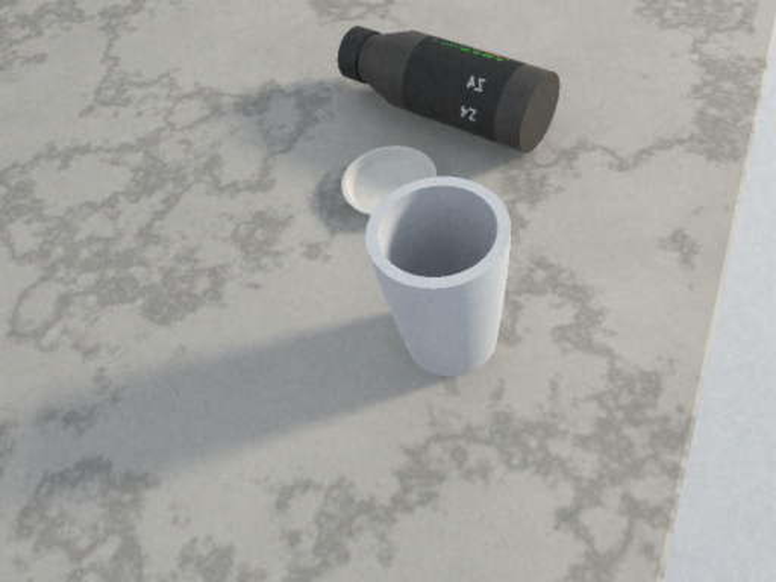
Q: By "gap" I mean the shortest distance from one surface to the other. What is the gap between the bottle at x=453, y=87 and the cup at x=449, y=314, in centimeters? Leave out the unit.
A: 8
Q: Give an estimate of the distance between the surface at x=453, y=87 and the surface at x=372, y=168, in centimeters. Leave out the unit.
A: 6
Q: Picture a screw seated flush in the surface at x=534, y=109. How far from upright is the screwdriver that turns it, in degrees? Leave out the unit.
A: 89
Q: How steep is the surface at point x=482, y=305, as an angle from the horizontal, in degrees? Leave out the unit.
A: 86
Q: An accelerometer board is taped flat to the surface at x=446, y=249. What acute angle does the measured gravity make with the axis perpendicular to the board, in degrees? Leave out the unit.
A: 85
